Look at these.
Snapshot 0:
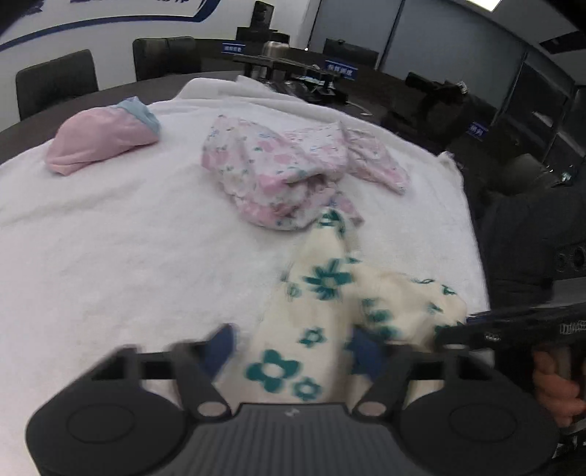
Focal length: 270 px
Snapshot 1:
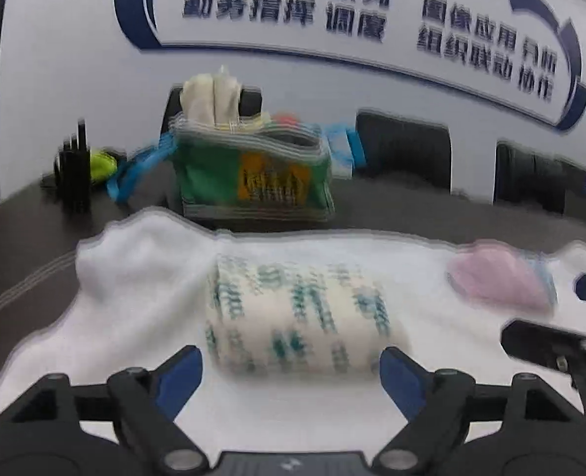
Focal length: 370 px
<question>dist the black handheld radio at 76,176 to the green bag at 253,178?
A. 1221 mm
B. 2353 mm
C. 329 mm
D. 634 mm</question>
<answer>C</answer>
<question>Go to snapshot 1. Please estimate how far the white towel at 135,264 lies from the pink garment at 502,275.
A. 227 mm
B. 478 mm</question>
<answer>B</answer>
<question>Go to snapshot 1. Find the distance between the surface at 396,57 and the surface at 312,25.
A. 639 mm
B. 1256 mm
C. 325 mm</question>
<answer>A</answer>
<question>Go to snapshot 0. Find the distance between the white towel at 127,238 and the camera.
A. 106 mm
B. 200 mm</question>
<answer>B</answer>
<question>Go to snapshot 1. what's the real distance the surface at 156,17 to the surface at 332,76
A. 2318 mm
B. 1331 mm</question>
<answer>B</answer>
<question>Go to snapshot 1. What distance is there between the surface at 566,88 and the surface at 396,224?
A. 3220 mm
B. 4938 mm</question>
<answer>A</answer>
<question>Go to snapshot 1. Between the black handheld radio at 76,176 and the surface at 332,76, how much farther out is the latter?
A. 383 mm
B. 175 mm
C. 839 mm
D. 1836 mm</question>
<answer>D</answer>
